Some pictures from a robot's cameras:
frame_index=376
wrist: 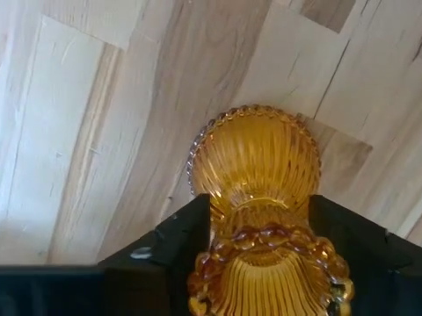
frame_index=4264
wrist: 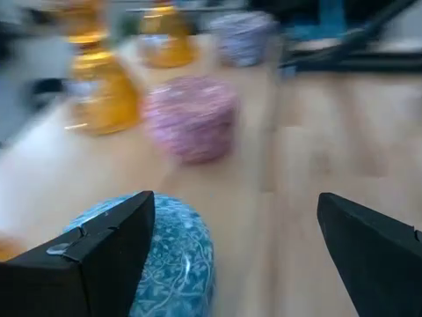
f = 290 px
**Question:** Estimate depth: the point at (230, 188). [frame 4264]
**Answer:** ~0.174 meters

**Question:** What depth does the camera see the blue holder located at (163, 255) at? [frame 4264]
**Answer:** ~0.100 meters

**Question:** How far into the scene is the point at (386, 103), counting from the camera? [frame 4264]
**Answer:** ~0.484 meters

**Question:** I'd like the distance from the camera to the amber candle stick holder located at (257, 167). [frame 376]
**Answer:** ~0.112 meters

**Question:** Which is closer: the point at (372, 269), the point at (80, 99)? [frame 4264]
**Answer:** The point at (372, 269)

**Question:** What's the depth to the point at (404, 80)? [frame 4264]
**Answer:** ~0.537 meters

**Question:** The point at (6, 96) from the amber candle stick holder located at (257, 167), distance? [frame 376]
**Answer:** ~0.134 meters

